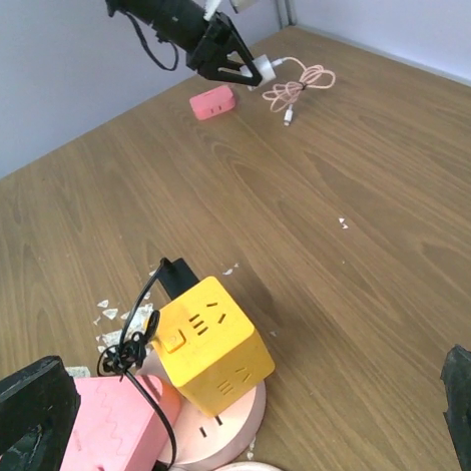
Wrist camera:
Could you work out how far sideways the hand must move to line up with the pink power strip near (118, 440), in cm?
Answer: My estimate is 8.7 centimetres to the left.
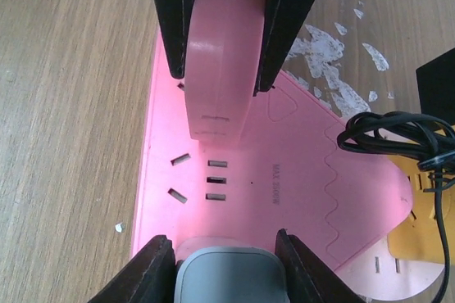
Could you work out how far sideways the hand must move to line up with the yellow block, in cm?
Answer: My estimate is 8.7 centimetres to the right.
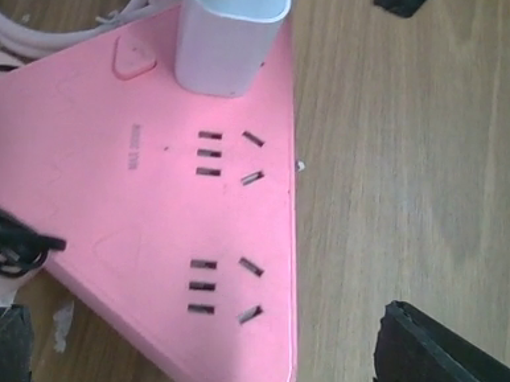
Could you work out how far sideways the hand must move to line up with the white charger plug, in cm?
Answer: My estimate is 0.9 centimetres to the right.
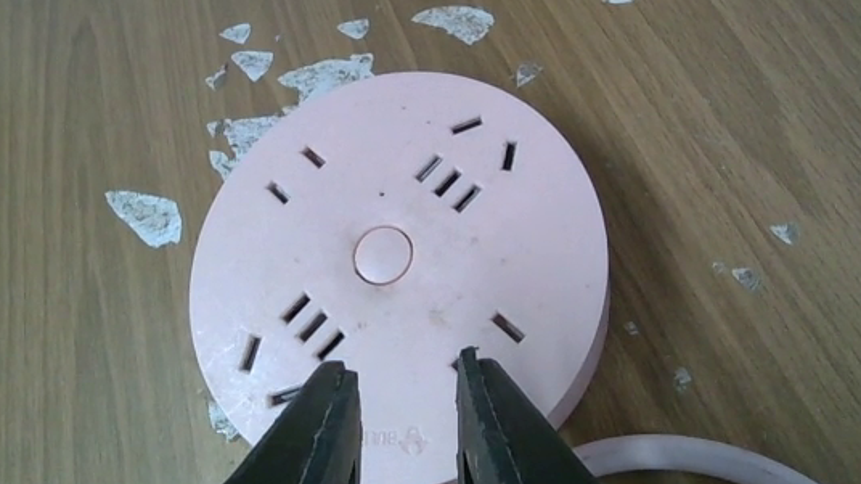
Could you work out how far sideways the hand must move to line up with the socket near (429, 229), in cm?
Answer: My estimate is 0.5 centimetres to the right.
